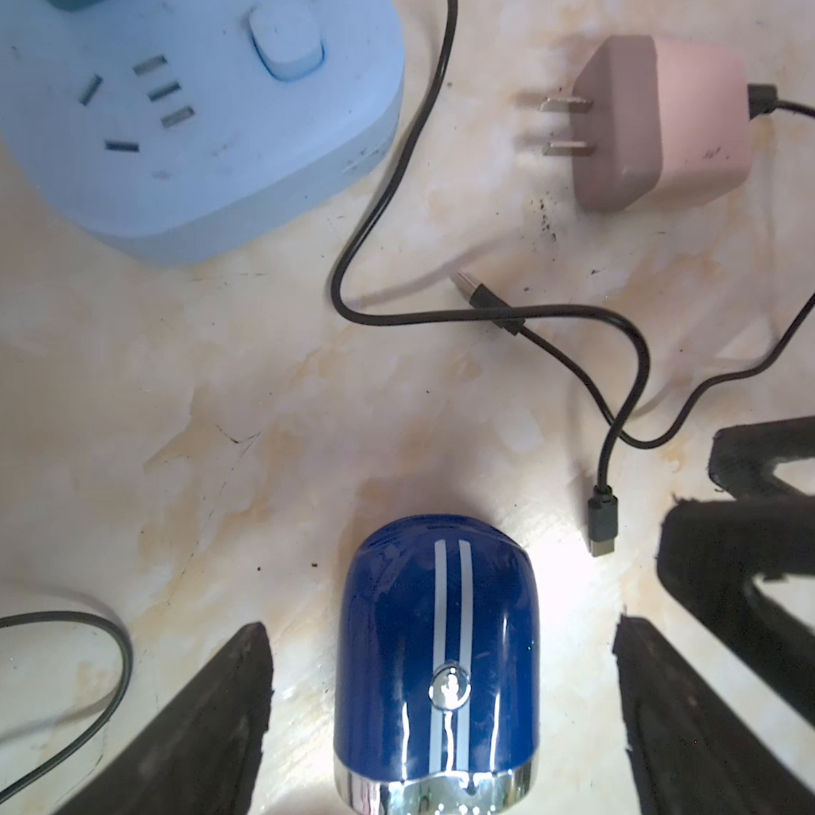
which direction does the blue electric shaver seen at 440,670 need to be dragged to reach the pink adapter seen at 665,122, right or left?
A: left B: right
B: right
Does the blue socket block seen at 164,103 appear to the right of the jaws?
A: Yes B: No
B: No
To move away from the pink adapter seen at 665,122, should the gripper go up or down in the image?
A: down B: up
A: down
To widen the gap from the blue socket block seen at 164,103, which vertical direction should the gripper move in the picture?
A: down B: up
A: down
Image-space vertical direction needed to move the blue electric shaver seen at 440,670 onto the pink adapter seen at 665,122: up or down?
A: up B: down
A: up
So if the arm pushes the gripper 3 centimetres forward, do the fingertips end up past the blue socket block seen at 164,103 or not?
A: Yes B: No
B: No
